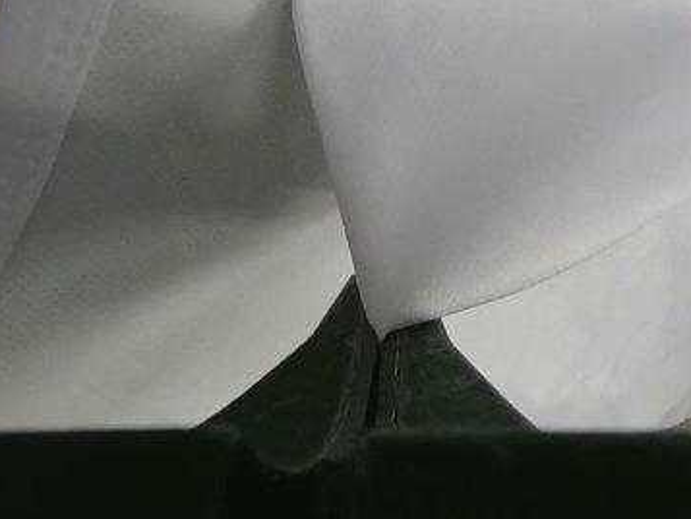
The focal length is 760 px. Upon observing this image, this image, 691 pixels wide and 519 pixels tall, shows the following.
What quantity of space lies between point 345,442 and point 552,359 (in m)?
0.247

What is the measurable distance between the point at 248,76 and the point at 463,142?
4.5cm

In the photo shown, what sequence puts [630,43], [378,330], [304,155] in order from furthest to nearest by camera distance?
[630,43] → [304,155] → [378,330]

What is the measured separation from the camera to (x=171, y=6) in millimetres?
118

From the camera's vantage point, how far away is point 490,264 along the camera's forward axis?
141 mm

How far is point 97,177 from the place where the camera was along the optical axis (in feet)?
0.430

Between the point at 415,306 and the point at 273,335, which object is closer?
the point at 415,306

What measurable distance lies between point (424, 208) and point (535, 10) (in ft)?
0.167

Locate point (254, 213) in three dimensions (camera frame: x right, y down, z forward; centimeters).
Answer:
(-1.8, -0.9, 15.7)

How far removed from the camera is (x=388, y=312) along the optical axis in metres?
0.119

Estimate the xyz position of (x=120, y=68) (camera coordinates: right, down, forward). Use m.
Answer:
(-0.035, -0.030, 0.120)

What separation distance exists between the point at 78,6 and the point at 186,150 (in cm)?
3.4

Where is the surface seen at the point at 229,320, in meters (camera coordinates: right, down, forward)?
(-0.026, 0.013, 0.175)

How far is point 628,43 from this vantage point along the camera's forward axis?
0.572ft

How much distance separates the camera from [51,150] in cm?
12.3

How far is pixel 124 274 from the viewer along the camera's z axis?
0.148m

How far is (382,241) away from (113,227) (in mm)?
48

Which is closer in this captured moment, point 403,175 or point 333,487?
point 333,487

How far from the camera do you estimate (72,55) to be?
4.50 inches

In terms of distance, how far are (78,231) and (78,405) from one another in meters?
0.046

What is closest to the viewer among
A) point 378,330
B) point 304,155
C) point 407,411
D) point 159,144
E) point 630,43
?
point 407,411

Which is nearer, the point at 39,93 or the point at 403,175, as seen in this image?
the point at 39,93

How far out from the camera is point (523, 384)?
304 millimetres
